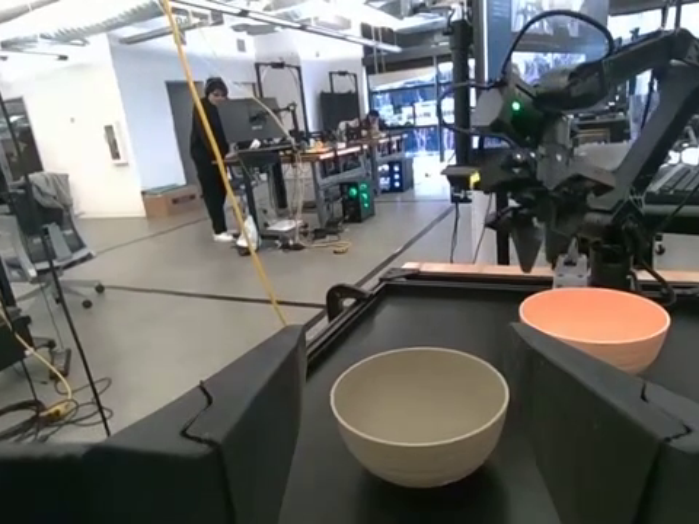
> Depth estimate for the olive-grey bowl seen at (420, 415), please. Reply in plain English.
46 cm or so.
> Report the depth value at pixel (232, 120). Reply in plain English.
The depth is 492 cm.
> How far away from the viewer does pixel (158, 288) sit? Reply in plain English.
It's about 418 cm away.
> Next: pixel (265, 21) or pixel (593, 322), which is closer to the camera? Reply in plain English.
It looks like pixel (593, 322) is nearer.
